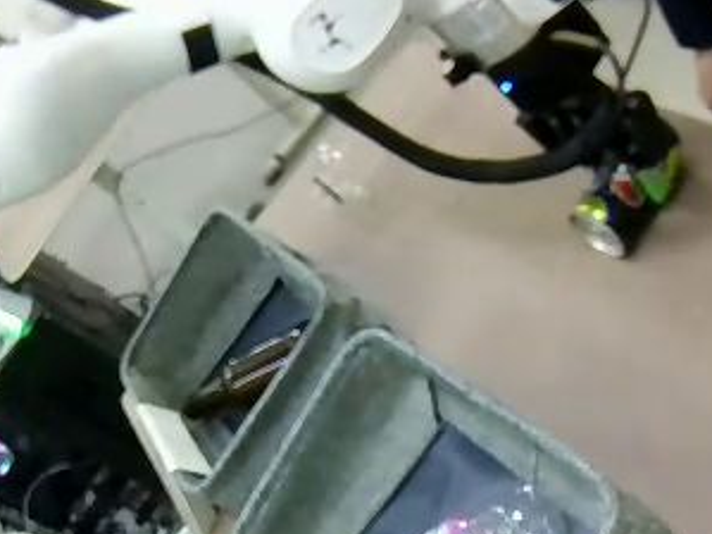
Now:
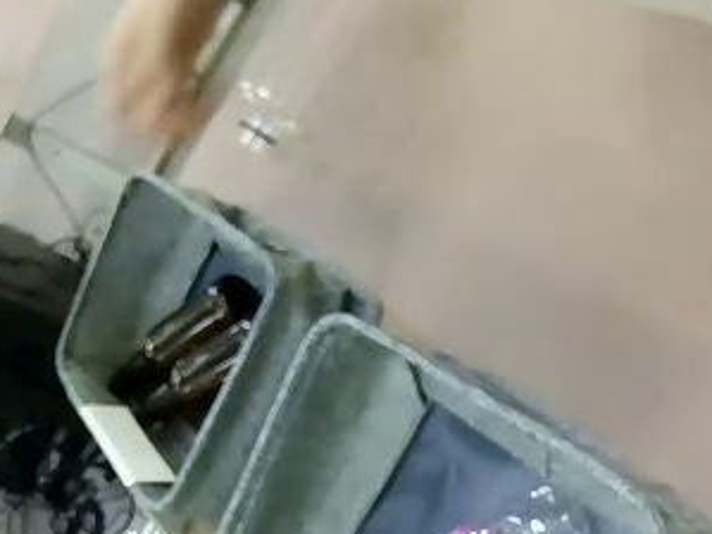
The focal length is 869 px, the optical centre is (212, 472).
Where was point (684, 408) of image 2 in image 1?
[657, 436]
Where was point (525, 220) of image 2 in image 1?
[544, 279]
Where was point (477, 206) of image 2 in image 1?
[506, 266]
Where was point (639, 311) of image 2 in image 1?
[629, 356]
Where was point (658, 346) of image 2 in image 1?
[641, 386]
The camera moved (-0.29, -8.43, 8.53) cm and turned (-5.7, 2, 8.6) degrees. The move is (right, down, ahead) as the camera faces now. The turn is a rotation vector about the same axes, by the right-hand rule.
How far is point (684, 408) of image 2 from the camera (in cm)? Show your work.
Same point in image 1: (657, 436)
Lens distortion: too large to triangulate
Estimated depth ~ 45.3 cm
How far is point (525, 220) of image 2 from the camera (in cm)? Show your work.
Same point in image 1: (544, 279)
Lens distortion: too large to triangulate
Estimated depth ~ 57.7 cm
